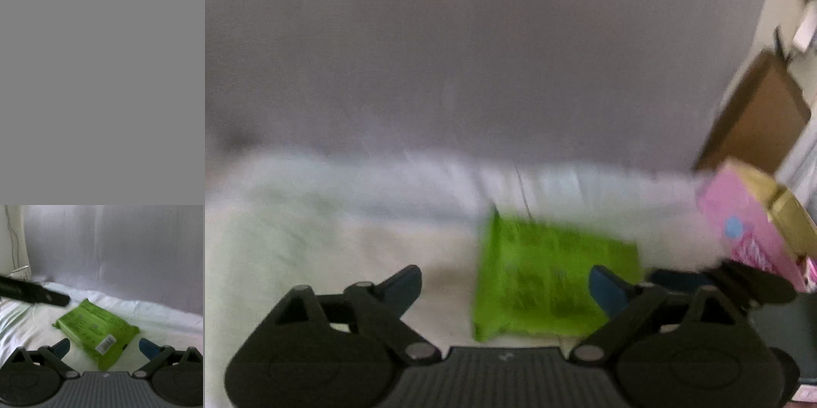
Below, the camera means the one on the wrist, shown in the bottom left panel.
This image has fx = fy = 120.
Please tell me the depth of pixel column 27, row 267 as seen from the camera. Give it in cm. 37.8
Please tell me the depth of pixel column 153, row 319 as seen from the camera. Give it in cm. 21.9
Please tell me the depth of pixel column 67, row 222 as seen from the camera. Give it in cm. 29.2
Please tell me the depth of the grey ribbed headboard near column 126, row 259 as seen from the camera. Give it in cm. 26.8
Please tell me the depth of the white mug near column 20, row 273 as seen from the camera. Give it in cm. 36.6
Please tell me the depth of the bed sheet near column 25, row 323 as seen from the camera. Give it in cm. 22.0
